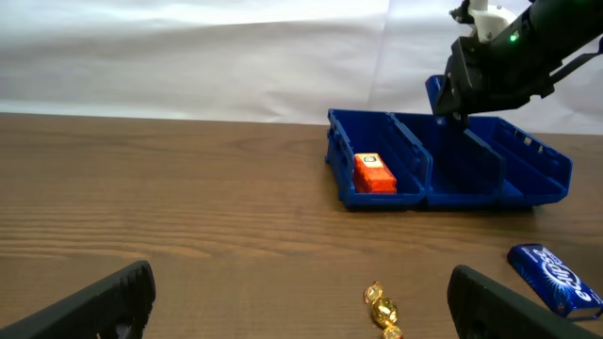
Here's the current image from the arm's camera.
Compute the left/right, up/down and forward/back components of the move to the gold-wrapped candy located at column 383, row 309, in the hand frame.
0.070 m right, 0.153 m down and 0.117 m forward from the fingertips.

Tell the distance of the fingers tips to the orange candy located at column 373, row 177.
Around 0.310 m to the orange candy located at column 373, row 177.

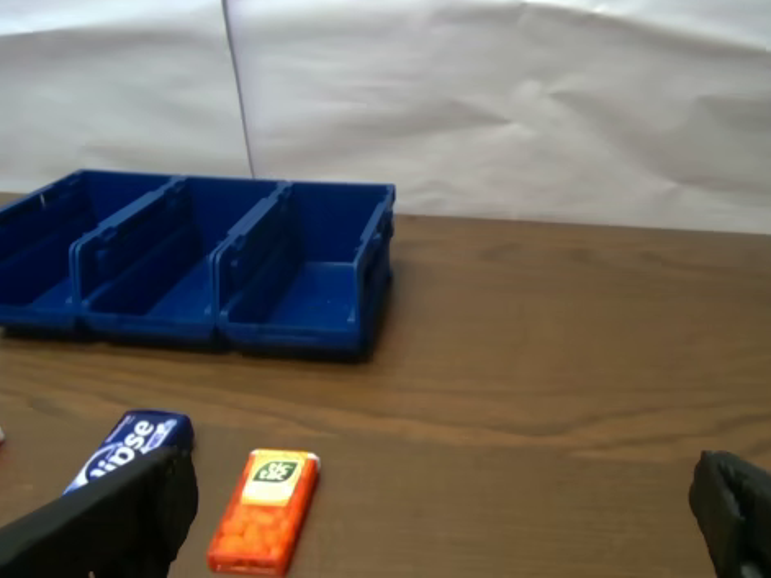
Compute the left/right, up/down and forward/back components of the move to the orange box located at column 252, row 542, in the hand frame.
0.094 m left, 0.151 m down and 0.090 m forward from the fingertips.

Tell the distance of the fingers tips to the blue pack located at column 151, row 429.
Around 0.263 m to the blue pack located at column 151, row 429.

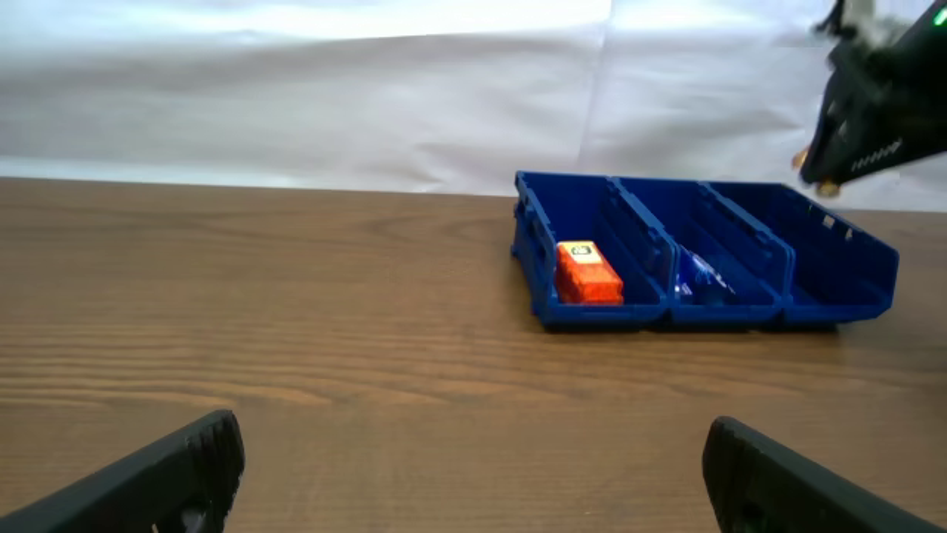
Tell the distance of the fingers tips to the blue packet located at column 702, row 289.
Around 0.387 m to the blue packet located at column 702, row 289.

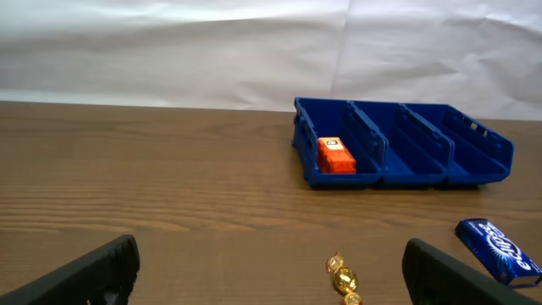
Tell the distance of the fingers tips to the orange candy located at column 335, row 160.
Around 0.308 m to the orange candy located at column 335, row 160.

